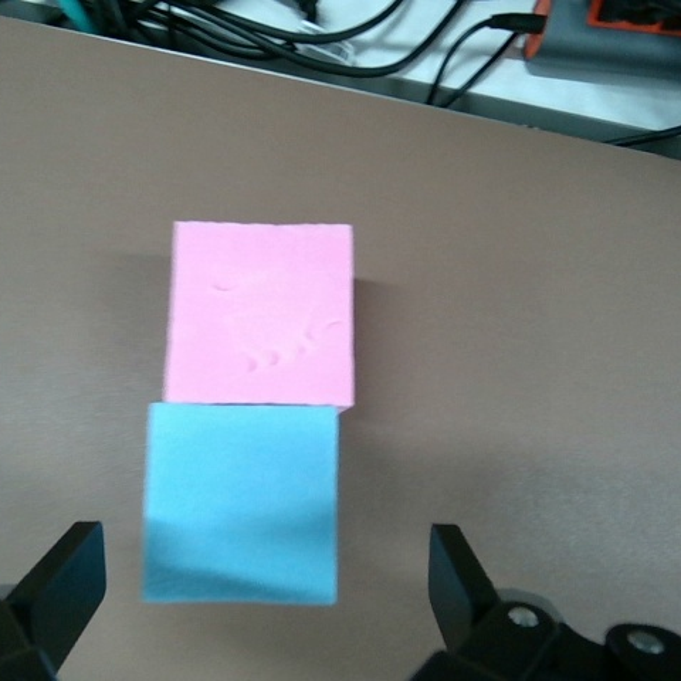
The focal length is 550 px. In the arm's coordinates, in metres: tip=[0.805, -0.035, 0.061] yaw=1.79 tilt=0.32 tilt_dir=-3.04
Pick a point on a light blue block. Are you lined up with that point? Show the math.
Light blue block: pixel (241, 478)
Where the gripper would land: (266, 553)
Gap right in the picture: about -0.007 m
Gap up in the picture: about 0.022 m
Picture right, in the arm's axes = (cos(yaw), sin(yaw)) = (cos(1.79), sin(1.79)) = (-0.217, 0.976)
Picture up, in the arm's axes = (-sin(yaw), cos(yaw)) = (-0.976, -0.217)
Move = gap right * picture right + gap up * picture up = -0.007 * (-0.217, 0.976) + 0.022 * (-0.976, -0.217) = (-0.020, -0.012) m
Target = tip + move = (0.805, -0.035) + (-0.020, -0.012) = (0.785, -0.047) m
Distance to move = sqrt((-0.020)^2 + (-0.012)^2) = 0.023 m
Lined up (within 0.02 m)? 0.023 >= 0.02, so no
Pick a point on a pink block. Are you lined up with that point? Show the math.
Pink block: pixel (260, 334)
Where the gripper would land: (266, 553)
Gap right in the picture: about -0.002 m
Gap up in the picture: about 0.069 m
Picture right, in the arm's axes = (cos(yaw), sin(yaw)) = (cos(1.79), sin(1.79)) = (-0.217, 0.976)
Picture up, in the arm's axes = (-sin(yaw), cos(yaw)) = (-0.976, -0.217)
Move = gap right * picture right + gap up * picture up = -0.002 * (-0.217, 0.976) + 0.069 * (-0.976, -0.217) = (-0.067, -0.017) m
Target = tip + move = (0.805, -0.035) + (-0.067, -0.017) = (0.738, -0.052) m
Distance to move = sqrt((-0.067)^2 + (-0.017)^2) = 0.069 m
Lined up (within 0.02 m)? 0.069 >= 0.02, so no
